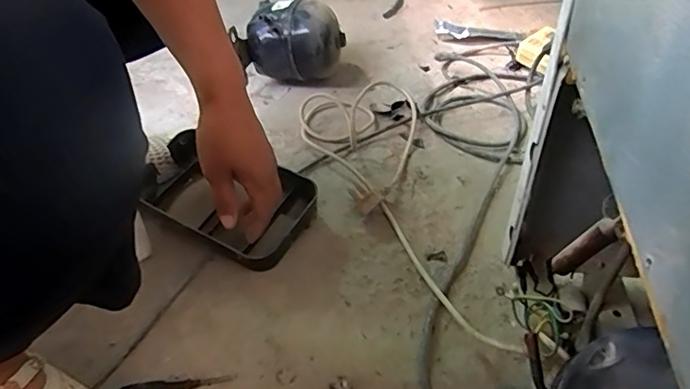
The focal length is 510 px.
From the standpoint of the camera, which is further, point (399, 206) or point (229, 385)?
point (399, 206)

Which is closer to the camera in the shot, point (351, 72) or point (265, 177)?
point (265, 177)

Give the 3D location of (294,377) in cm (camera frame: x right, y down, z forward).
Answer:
(-4.8, 17.6, 49.5)

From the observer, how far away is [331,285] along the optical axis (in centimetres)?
58.0

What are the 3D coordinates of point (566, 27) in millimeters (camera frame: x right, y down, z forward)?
(163, -123, 379)

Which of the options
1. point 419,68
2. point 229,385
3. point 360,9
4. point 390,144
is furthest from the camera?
point 360,9

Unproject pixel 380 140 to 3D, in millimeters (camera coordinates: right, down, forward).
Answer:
(54, -82, 779)

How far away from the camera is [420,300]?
1.834 ft

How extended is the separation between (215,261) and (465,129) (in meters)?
0.42

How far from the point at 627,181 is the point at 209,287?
45.2 centimetres

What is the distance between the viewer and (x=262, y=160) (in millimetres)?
488

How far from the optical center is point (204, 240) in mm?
620

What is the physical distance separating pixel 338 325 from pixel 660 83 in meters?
0.40

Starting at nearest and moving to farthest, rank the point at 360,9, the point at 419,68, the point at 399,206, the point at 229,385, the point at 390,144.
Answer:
the point at 229,385
the point at 399,206
the point at 390,144
the point at 419,68
the point at 360,9

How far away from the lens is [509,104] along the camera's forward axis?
0.82 metres

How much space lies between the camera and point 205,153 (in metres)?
0.47

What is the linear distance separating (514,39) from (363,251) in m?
0.58

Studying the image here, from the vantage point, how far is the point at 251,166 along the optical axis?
0.48 meters

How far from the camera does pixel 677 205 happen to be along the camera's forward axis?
0.20 meters

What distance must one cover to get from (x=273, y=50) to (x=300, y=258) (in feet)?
1.35

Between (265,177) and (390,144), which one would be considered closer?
(265,177)

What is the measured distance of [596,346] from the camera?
1.053 feet

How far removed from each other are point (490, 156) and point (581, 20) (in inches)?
15.64
